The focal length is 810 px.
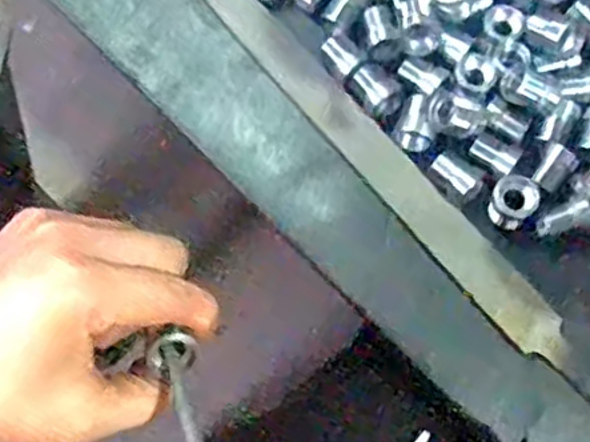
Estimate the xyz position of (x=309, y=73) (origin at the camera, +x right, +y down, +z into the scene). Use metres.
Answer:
(0.007, -0.075, 0.413)

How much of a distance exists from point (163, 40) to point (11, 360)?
0.21 meters

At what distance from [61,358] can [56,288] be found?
0.03 metres

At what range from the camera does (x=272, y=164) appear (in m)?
0.40

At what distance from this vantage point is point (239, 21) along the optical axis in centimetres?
42.6

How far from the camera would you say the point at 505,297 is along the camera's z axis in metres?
0.37

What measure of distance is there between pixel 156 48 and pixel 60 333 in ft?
0.67

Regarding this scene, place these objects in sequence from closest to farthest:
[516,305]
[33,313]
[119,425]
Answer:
1. [33,313]
2. [119,425]
3. [516,305]

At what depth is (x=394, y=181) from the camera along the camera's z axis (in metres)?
0.39

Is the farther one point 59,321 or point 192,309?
point 192,309

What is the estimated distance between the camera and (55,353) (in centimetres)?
27.1

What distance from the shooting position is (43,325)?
0.877ft

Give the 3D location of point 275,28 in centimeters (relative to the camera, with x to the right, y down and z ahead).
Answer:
(-1.0, -10.0, 42.3)

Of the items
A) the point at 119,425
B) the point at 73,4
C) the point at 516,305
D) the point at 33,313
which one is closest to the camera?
the point at 33,313

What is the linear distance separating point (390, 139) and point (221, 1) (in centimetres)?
12.0

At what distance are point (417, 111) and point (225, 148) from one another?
3.83 inches

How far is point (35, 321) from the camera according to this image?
0.877 feet

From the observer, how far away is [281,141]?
40.8 cm

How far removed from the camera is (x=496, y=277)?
0.37m

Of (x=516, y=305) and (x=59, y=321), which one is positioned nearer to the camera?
(x=59, y=321)

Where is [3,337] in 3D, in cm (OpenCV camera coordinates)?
(-9.5, 3.8, 26.9)

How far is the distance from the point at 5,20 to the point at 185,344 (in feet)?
0.83

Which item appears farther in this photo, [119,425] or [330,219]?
[330,219]
